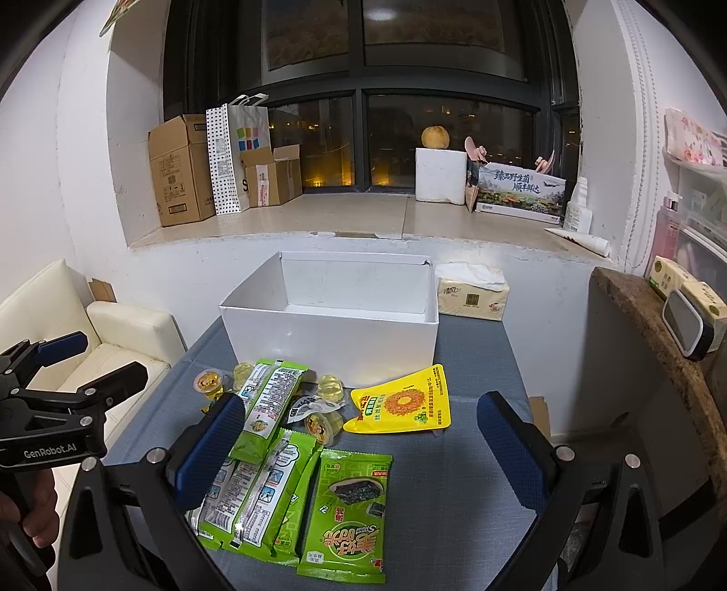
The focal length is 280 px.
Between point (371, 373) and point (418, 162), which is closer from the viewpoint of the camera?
point (371, 373)

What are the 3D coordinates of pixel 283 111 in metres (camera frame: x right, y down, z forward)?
(-0.305, -0.834, 0.896)

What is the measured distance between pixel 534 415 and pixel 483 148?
0.885m

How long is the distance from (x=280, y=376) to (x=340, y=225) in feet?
1.326

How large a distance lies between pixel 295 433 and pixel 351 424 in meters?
0.068

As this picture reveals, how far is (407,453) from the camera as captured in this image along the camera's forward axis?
0.291 m

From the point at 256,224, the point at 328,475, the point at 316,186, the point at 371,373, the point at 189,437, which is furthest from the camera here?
the point at 316,186

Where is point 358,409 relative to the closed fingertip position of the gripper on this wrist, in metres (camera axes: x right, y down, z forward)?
(0.000, 0.083, 0.209)

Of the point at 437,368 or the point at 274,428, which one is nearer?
the point at 274,428

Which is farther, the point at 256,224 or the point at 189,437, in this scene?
the point at 256,224

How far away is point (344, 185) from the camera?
3.407 feet

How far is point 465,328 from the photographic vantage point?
1.589 feet

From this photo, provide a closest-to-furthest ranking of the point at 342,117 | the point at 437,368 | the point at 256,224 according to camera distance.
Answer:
1. the point at 437,368
2. the point at 256,224
3. the point at 342,117

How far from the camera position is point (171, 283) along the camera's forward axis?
0.741 m

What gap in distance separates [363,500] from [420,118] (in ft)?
3.665

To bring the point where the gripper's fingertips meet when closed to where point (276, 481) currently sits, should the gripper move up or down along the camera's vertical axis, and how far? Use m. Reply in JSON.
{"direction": "down", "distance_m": 0.129}

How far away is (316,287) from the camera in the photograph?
537 millimetres

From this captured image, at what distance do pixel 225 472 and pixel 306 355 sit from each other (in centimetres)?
18.3

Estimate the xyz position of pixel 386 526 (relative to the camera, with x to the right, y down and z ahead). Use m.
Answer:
(0.028, 0.210, 0.218)

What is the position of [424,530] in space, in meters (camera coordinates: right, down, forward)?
(0.065, 0.214, 0.211)

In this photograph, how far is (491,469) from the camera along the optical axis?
25.8 cm

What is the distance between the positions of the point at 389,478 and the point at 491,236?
20.40 inches

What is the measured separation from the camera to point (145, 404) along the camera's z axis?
33.7cm

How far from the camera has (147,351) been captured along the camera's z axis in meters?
0.808

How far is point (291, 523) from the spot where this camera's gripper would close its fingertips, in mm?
192

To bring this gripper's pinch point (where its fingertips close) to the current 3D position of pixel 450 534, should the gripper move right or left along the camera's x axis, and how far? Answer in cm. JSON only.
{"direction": "right", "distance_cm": 9.0}

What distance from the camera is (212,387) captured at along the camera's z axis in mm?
345
